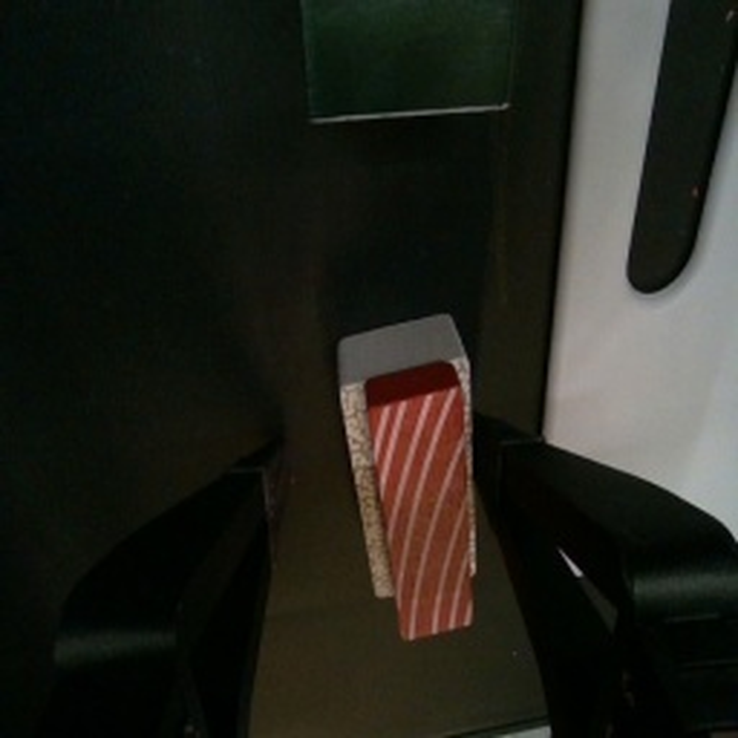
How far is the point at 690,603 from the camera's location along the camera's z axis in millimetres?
72

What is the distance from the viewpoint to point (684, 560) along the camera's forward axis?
7.2cm

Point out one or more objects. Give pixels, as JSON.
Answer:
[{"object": "salmon sushi", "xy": [422, 494]}, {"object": "white mat", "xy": [641, 376]}]

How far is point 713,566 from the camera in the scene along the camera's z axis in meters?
0.072

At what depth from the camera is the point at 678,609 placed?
0.072 meters

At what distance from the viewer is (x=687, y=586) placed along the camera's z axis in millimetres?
72

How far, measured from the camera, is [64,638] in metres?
0.069

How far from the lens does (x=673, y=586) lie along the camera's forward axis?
0.072 m
